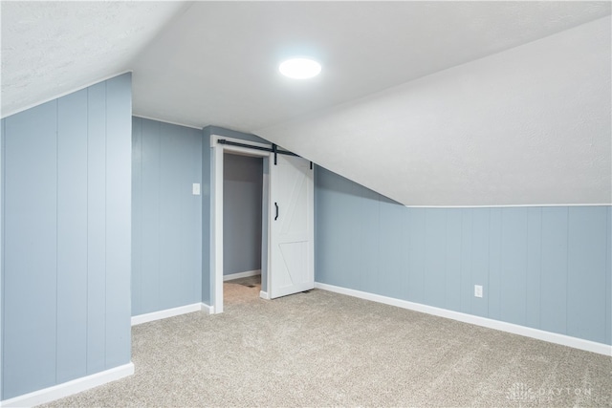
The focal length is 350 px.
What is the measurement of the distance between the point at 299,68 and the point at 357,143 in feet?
3.96

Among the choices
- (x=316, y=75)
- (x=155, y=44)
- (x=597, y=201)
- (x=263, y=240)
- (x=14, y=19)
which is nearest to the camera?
(x=14, y=19)

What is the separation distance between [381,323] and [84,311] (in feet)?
8.21

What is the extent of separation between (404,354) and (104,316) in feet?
7.05

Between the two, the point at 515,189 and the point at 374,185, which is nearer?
the point at 515,189

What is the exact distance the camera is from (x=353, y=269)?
451 cm

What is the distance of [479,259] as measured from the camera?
11.2ft

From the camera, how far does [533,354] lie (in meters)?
2.71

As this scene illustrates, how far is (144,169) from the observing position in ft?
11.3

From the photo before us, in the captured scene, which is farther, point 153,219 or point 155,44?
point 153,219

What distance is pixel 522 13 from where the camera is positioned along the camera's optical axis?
1.53 meters

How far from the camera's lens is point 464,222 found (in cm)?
354

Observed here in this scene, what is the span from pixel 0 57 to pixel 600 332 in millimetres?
3979

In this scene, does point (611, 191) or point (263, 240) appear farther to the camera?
point (263, 240)

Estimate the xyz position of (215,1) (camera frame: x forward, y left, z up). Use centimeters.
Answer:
(149, 39, 87)

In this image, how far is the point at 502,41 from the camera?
5.81ft

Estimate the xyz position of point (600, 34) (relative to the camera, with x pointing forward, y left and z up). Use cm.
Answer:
(160, -135, 78)

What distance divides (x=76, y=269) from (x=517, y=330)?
3548 mm

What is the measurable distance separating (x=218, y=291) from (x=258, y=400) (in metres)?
1.78

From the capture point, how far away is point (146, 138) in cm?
346

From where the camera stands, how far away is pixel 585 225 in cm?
283

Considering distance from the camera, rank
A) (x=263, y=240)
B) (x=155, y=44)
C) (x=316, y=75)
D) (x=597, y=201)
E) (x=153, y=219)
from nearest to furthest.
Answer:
(x=155, y=44) < (x=316, y=75) < (x=597, y=201) < (x=153, y=219) < (x=263, y=240)

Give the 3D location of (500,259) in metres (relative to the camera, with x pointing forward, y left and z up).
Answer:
(3.29, -1.84, -0.52)
